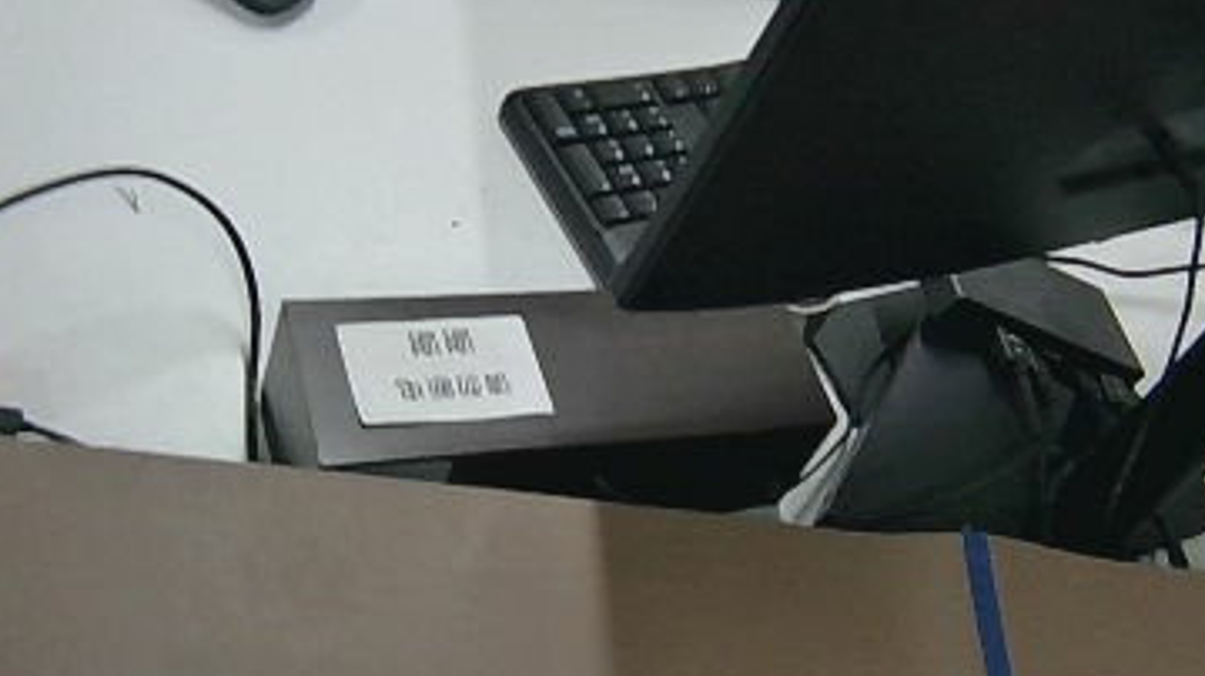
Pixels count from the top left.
Prompt: Sanity check: how long is the white label really? Round it.
Response: 3 in.

